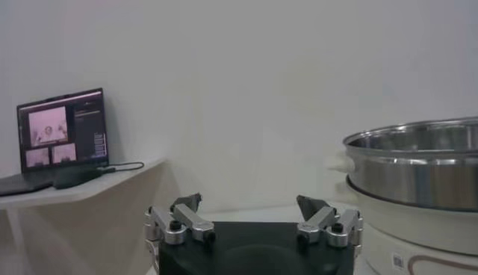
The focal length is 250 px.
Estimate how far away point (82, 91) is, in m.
0.85
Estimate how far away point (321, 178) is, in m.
0.73
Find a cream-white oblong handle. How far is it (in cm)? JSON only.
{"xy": [339, 162], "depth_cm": 41.9}
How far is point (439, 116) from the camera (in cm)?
64.4
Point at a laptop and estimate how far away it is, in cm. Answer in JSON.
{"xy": [62, 125], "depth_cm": 86.7}
